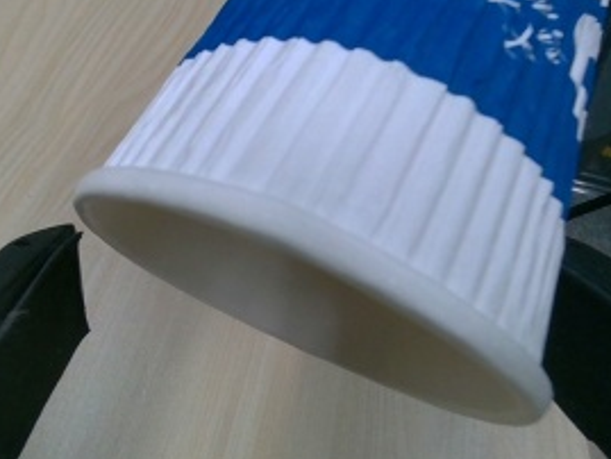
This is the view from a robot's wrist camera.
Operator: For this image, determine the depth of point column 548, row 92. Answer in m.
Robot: 0.086 m
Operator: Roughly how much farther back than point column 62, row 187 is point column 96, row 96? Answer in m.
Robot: 0.045 m
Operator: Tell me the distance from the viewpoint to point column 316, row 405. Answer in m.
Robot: 0.211 m
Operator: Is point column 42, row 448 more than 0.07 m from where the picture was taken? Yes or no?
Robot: yes
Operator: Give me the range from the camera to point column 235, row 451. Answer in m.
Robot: 0.192 m
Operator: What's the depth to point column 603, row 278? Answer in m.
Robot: 0.079 m
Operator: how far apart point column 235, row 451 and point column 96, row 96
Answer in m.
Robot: 0.221 m
